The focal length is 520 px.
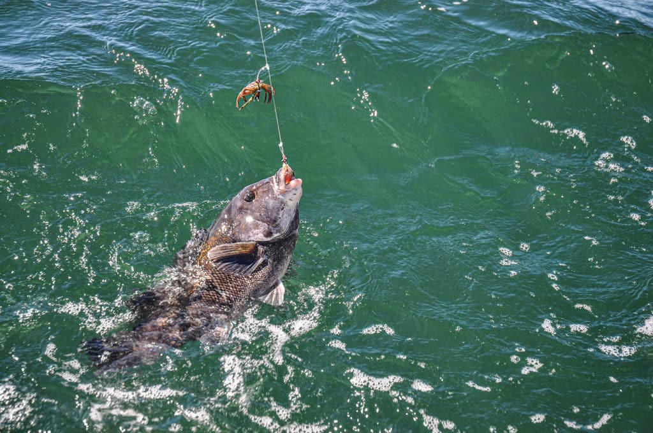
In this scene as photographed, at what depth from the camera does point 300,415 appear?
5461 mm

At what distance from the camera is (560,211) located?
8172mm

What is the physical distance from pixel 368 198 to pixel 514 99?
4061mm

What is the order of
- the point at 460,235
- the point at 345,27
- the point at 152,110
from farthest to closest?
the point at 345,27 → the point at 152,110 → the point at 460,235

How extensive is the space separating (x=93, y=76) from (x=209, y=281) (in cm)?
557

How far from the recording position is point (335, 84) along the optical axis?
1007cm

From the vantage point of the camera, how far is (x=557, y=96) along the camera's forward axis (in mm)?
10312

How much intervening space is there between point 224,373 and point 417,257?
3.11 m

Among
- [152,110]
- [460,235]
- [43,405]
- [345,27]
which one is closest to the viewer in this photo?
[43,405]

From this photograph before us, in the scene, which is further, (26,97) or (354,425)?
(26,97)

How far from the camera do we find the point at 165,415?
17.5ft

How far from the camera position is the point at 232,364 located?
230 inches

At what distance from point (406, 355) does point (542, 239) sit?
10.1 feet

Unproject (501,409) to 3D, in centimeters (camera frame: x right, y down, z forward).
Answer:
(190, 210, 567)

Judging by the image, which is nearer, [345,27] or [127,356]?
[127,356]

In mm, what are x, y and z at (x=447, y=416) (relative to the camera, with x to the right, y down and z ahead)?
(1284, 2124, 5555)

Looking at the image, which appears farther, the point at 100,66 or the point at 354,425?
the point at 100,66

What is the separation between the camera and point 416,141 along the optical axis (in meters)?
9.38

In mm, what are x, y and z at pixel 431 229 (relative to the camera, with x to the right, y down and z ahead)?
(1569, 196, 7820)

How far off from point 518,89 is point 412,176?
3412 mm

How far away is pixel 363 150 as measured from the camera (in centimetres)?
922

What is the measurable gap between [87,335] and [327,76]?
6.48 metres

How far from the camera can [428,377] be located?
19.4ft
